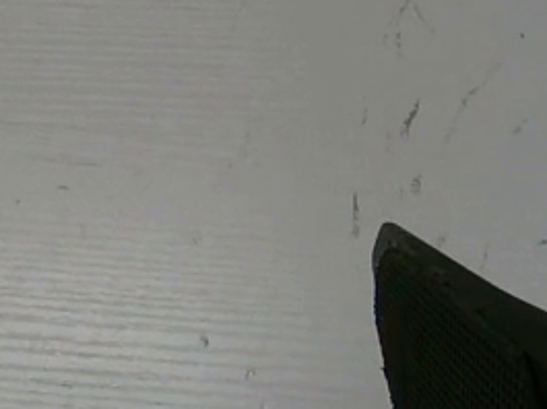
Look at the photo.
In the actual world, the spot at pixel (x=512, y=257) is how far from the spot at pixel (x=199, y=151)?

Roughly 10.9 cm.

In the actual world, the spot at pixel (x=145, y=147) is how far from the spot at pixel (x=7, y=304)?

Roughly 7.0 cm.

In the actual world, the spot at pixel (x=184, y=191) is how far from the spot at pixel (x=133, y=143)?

Roughly 2.5 cm.

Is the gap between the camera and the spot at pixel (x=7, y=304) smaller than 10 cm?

No.

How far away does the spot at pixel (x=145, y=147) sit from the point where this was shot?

Roughly 27.4 cm.

